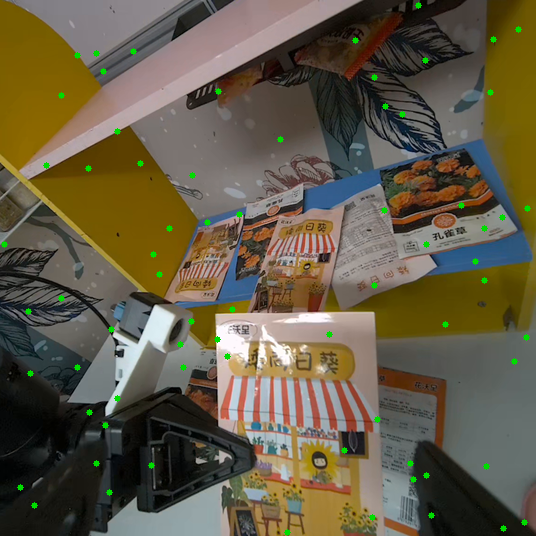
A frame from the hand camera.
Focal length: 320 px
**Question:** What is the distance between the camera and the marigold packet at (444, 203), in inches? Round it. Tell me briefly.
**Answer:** That's 15 inches.

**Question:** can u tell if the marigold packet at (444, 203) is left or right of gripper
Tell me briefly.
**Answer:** Should be right.

